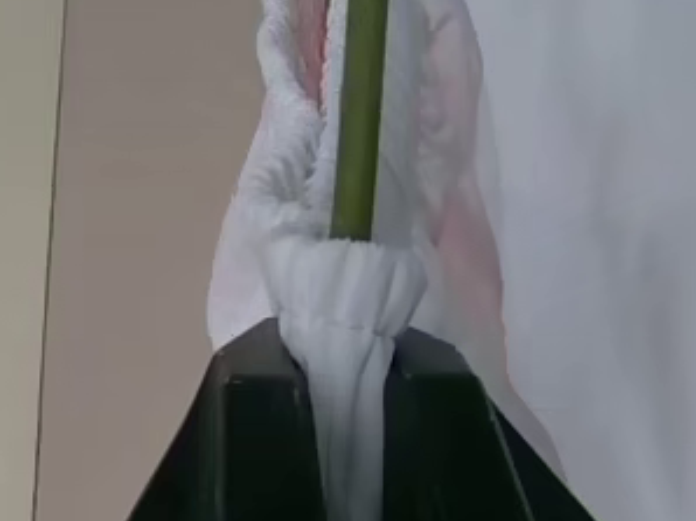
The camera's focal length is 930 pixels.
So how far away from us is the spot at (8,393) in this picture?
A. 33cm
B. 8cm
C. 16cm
A

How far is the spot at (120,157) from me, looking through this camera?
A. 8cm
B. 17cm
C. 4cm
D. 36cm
D

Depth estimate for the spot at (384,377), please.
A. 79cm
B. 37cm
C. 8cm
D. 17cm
C

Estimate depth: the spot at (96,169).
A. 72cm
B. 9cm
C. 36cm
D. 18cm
C

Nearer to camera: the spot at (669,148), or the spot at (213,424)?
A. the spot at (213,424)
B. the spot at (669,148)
A

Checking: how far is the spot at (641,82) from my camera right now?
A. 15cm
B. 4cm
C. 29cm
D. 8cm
C

